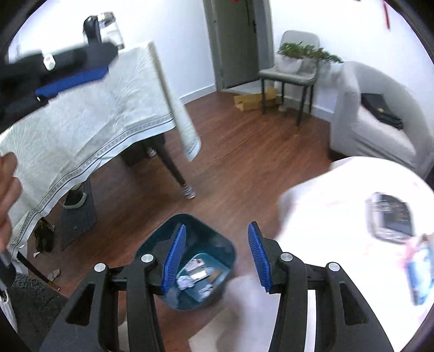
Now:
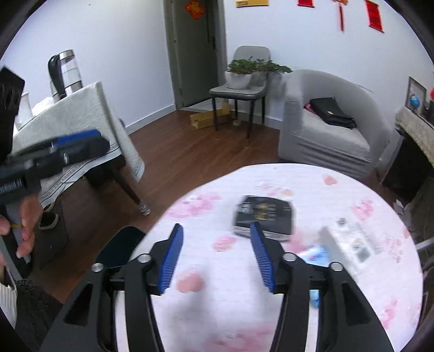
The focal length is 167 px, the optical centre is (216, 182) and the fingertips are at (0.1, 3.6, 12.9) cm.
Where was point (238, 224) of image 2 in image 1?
[385, 225]
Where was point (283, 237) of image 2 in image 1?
[407, 239]
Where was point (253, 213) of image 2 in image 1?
[392, 214]
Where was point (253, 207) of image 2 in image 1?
[390, 207]
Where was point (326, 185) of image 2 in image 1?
[416, 187]
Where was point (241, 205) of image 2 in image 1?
[380, 203]
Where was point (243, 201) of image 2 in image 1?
[380, 198]
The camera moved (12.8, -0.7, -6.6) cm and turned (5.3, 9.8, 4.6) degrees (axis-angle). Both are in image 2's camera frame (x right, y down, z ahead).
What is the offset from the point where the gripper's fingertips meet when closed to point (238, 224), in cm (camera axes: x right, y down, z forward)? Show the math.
In image 1: (385, 225)
Lens distortion: too large to triangulate
Depth by eye ~ 18.6 cm
Right of the camera = (x - centre x) * depth / focal length = (238 - 216) * 18.6 / 167 = 2.5 cm
Down from the camera = (y - centre y) * depth / focal length = (224 - 182) * 18.6 / 167 = 4.7 cm
From the fingertips = (right, down, depth) - fingertips = (2.5, 4.7, 18.6) - (0.1, 3.6, 12.9) = (2.4, 1.1, 5.7) cm
Is that point where the fingertips would close? no
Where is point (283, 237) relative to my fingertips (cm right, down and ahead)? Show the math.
In image 1: (407, 239)
Lens distortion: too large to triangulate
Depth by eye ~ 17.7 cm
Right of the camera ~ 7.8 cm
Down from the camera ~ 6.4 cm
From the fingertips = (right, down, depth) - fingertips = (7.8, 6.4, 17.7) - (0.1, 3.6, 12.9) = (7.7, 2.8, 4.8) cm
Is that point where the fingertips would close? no
